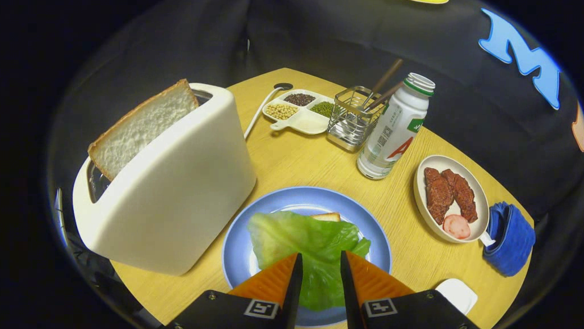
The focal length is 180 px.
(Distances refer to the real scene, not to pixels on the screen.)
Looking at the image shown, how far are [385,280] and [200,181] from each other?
0.177 metres

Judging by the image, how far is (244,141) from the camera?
210mm

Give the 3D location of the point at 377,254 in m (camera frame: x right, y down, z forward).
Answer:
(0.101, 0.128, 0.181)

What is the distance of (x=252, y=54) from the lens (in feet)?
2.071

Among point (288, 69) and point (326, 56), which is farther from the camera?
point (288, 69)

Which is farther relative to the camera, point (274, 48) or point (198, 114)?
point (274, 48)

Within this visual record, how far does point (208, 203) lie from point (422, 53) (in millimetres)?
576

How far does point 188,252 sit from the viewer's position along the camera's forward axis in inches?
6.62

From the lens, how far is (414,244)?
0.653ft

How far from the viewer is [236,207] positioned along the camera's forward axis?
24.0cm

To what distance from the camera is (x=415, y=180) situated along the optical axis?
0.823ft

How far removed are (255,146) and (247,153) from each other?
0.116m

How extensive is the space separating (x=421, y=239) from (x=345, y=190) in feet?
0.511

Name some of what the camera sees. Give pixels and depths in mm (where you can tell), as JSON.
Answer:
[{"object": "drink bottle", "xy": [395, 128], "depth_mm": 192}, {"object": "blue plate", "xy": [378, 236], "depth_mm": 190}, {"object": "white tray", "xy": [423, 204], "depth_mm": 210}, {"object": "wire utensil holder", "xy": [352, 117]}, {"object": "white toaster", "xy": [176, 195], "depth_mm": 139}, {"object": "green lettuce leaf", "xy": [307, 247], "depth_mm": 176}]

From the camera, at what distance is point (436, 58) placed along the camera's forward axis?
271mm

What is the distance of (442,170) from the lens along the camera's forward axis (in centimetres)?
27.3

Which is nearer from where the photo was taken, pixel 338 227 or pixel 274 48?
pixel 338 227

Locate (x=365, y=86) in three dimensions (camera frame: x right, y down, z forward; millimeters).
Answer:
(212, -278, 477)
